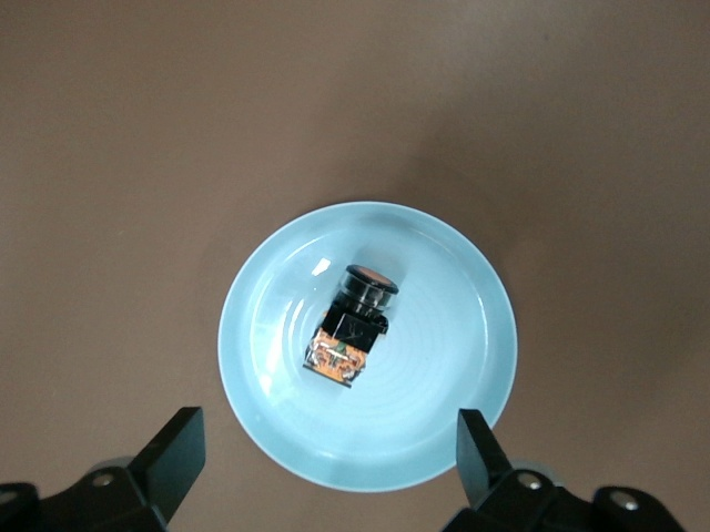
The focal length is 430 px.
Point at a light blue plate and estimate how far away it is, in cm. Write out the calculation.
Location: (381, 435)
Opposite edges: (263, 450), (468, 240)
Size in pixels = √((468 − 263)² + (450 − 240)²) = 293 px
Real size ≈ 18.5 cm
Depth = focal length × real size ÷ size in pixels = 430 × 18.5 ÷ 293 = 27.2 cm
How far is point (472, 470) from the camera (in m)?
0.132
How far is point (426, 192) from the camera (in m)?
0.271
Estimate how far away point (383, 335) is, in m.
0.277
